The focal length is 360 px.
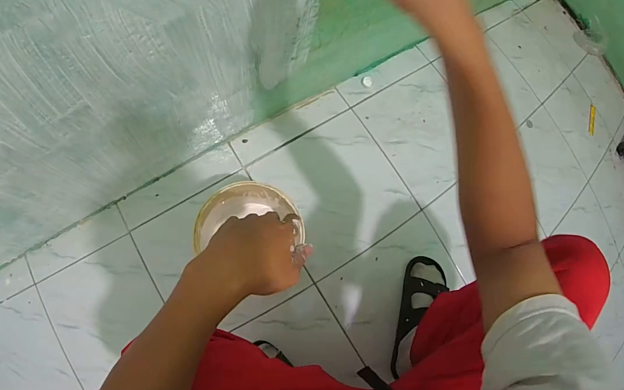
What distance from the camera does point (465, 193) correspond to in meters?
0.32

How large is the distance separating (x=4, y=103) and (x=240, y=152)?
0.54 m

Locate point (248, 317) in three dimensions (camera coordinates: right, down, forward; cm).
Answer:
(-12.3, 25.5, 70.0)

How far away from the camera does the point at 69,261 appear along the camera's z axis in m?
0.68

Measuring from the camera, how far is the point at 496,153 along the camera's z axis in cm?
26.0

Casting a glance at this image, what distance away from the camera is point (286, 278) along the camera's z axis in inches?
13.00

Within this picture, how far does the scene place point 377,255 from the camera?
30.30 inches

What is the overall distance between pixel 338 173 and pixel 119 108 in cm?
49.1

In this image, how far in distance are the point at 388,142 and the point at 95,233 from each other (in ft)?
2.35

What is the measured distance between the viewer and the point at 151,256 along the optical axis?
71.2 cm

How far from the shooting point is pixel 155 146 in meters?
0.63

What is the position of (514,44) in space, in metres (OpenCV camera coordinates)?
(0.703, -0.470, 0.978)

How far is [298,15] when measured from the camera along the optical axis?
0.51m

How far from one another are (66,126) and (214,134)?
1.139ft

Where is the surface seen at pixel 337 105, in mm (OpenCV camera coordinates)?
(64, -215, 844)

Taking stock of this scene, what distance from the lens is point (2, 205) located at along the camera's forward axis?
1.455ft
